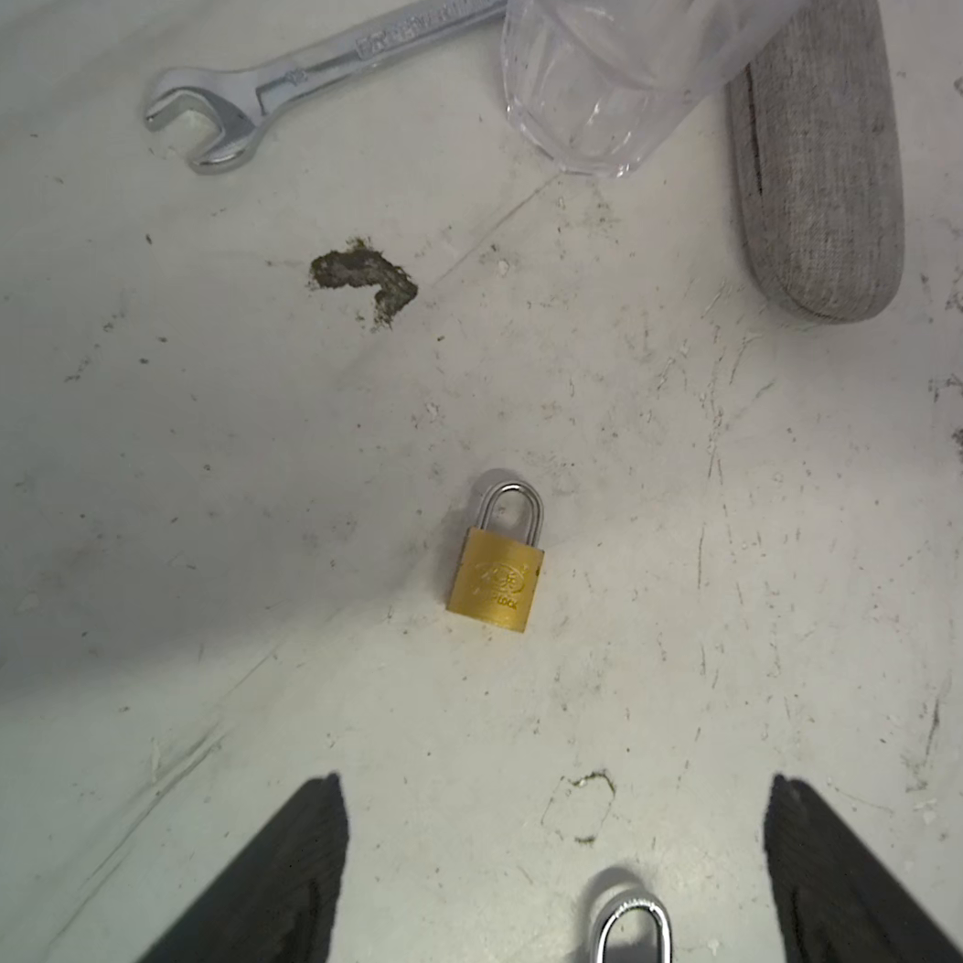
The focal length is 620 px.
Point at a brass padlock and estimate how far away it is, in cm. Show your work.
Pixel: (502, 563)
Edges: (484, 621), (524, 483)
Apparent size = sqrt((524 - 484)^2 + (621 - 483)^2) = 144 px
Physical size ≈ 4.4 cm
Depth = focal length * physical size / apparent size = 620 * 4.4 / 144 = 18.9 cm
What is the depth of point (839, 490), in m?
0.243
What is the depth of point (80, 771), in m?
0.155
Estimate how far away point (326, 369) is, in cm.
18.8
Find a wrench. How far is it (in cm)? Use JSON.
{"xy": [240, 99], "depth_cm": 18.7}
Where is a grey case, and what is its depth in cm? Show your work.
Pixel: (807, 102)
Edges: (733, 145), (895, 125)
Apparent size = sqrt((895 - 733)^2 + (145 - 125)^2) = 163 px
Physical size ≈ 5.9 cm
Depth = focal length * physical size / apparent size = 620 * 5.9 / 163 = 22.4 cm
